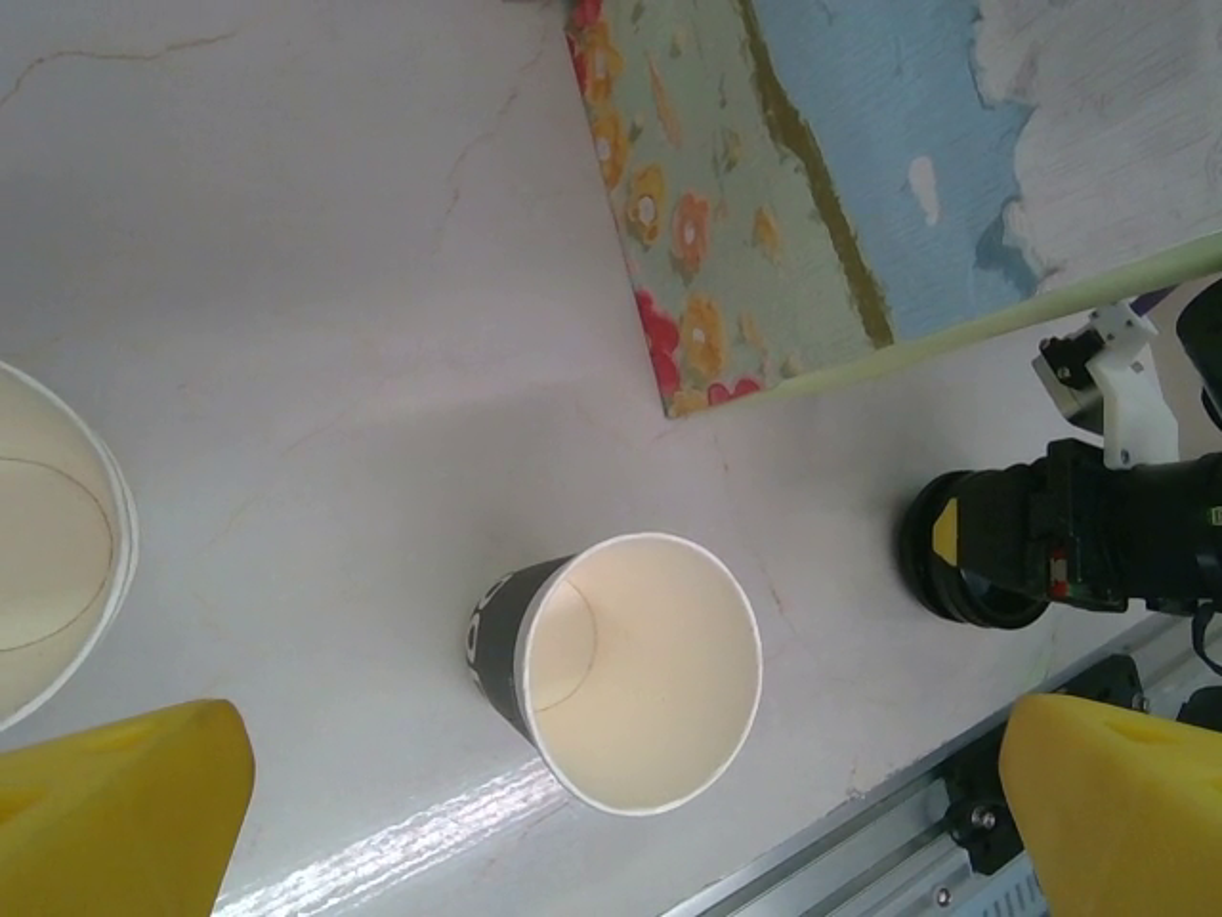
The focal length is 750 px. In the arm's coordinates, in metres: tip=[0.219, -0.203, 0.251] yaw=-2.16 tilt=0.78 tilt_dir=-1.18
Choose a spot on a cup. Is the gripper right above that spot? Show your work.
Cup: pixel (617, 650)
Spot straight below the gripper: (339, 639)
Gap right in the picture ≈ 0.119 m
Gap up in the picture ≈ -0.008 m
Picture right, in the arm's axes = (cos(yaw), sin(yaw)) = (cos(-2.16), sin(-2.16)) = (-0.556, -0.831)
Picture up, in the arm's axes = (-sin(yaw), cos(yaw)) = (0.831, -0.556)
Move = gap right × picture right + gap up × picture up = 0.119 × (-0.556, -0.831) + (-0.008) × (0.831, -0.556) = (-0.073, -0.094) m
New position = tip + move = (0.219, -0.203) + (-0.073, -0.094) = (0.146, -0.297) m
Distance to move = √((-0.073)² + (-0.094)²) = 0.119 m
Lined up (within 0.02 m)? 0.119 ≥ 0.02, so no
